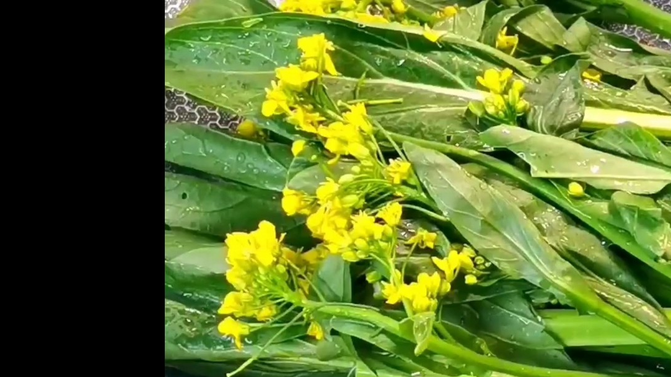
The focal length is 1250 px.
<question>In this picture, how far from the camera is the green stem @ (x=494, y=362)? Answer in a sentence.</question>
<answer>Seen from the camera, the green stem @ (x=494, y=362) lies at a depth of 0.50 meters.</answer>
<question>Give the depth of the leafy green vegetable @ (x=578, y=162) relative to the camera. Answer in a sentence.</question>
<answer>The range from the camera to the leafy green vegetable @ (x=578, y=162) is 0.51 meters.</answer>
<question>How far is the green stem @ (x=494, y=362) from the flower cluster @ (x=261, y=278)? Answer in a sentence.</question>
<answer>The actual distance between the green stem @ (x=494, y=362) and the flower cluster @ (x=261, y=278) is close to 0.10 meters.</answer>
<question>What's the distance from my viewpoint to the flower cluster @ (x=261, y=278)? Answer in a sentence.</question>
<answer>The camera is separated from the flower cluster @ (x=261, y=278) by 0.48 meters.</answer>
